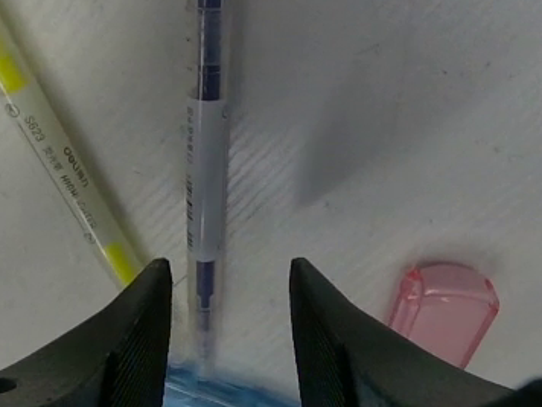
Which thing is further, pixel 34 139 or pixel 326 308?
pixel 34 139

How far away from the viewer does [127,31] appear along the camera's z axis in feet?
0.44

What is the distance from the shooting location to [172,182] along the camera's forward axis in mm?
159

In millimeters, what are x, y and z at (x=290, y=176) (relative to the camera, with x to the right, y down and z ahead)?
(5, -7, 157)

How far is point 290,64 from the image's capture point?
140 millimetres

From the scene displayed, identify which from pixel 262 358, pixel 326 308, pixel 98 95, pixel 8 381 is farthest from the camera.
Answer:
pixel 262 358

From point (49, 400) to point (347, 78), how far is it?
0.327 ft

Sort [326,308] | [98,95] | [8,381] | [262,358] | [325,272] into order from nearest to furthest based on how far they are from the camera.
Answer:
[8,381]
[326,308]
[98,95]
[325,272]
[262,358]

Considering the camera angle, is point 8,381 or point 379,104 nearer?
point 8,381

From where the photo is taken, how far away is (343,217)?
16.5 cm

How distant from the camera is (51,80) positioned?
0.467ft

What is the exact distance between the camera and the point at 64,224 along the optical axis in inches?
6.61

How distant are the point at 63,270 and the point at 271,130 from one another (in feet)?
0.26

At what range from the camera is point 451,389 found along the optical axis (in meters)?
0.08

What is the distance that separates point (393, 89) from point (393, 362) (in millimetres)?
75

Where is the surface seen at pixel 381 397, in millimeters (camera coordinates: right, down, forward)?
(13, 23, 71)

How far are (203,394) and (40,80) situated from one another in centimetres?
11.4

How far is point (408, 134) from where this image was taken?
15.0 cm

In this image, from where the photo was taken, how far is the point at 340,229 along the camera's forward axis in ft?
0.55

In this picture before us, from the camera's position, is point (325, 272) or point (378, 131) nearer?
point (378, 131)

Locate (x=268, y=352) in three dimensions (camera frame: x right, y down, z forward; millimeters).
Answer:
(-1, 48, 196)

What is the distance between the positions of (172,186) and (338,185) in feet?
0.14

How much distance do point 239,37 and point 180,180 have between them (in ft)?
0.14
